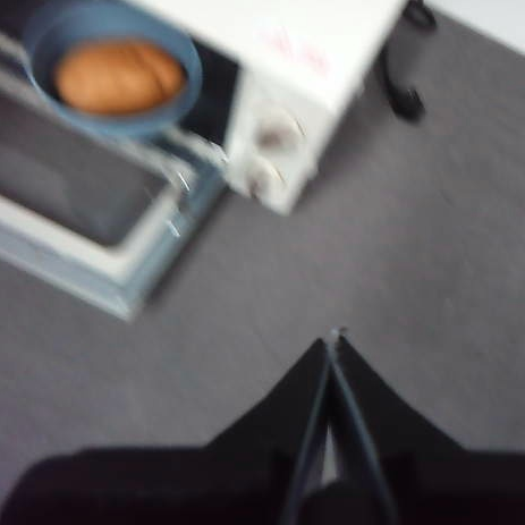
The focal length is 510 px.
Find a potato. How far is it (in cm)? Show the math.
Position in the image: (118, 77)
Opposite edges: (116, 41), (122, 114)
Size in the image = sqrt((122 - 116)^2 + (114 - 41)^2) = 73 px
True size: about 5.4 cm
Distance from the camera = focal length * true size / size in the image = 510 * 5.4 / 73 = 37.7 cm
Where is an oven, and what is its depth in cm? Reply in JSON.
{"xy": [291, 48], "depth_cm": 34.4}
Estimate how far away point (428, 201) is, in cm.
58.7
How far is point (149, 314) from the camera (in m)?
0.453
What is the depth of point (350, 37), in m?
0.363
